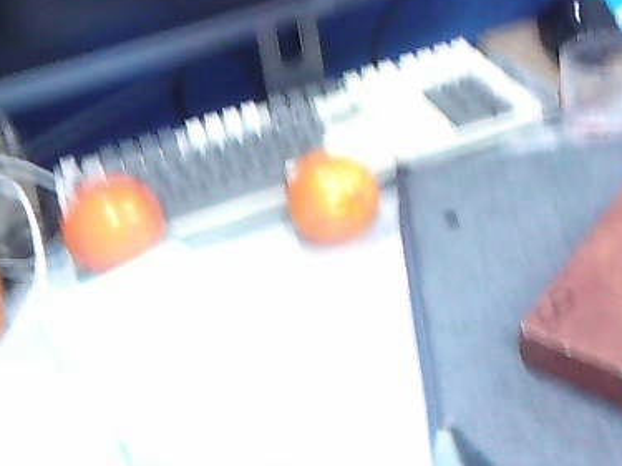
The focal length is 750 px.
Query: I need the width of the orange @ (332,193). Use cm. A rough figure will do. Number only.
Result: 7
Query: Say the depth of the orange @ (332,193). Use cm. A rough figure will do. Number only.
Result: 58
